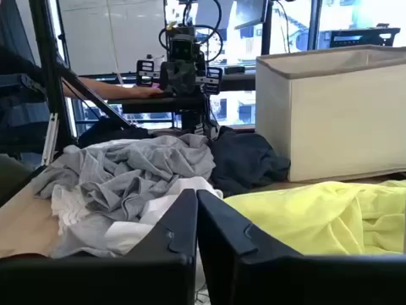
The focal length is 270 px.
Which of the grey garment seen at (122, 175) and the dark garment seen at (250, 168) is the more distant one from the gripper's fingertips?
the dark garment

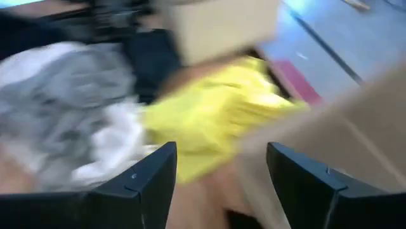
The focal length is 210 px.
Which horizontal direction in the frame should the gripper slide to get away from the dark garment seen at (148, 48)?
right

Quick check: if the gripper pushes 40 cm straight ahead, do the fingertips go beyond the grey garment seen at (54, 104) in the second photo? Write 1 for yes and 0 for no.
1

